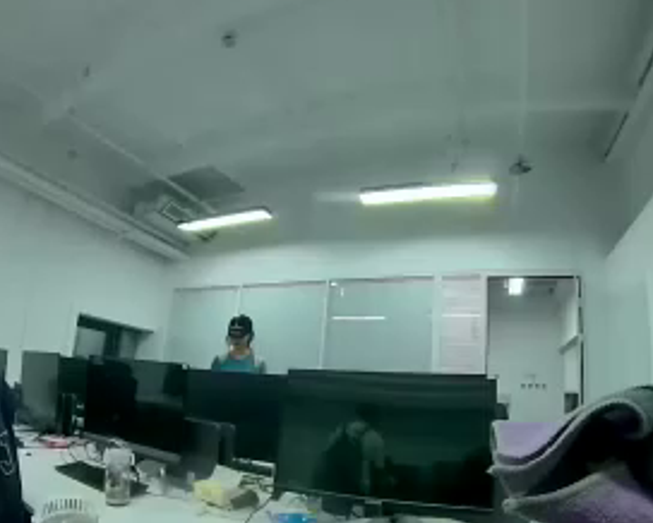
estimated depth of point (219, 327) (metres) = 4.6
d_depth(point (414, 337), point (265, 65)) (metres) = 0.6
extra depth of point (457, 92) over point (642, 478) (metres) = 2.8
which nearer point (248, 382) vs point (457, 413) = point (457, 413)
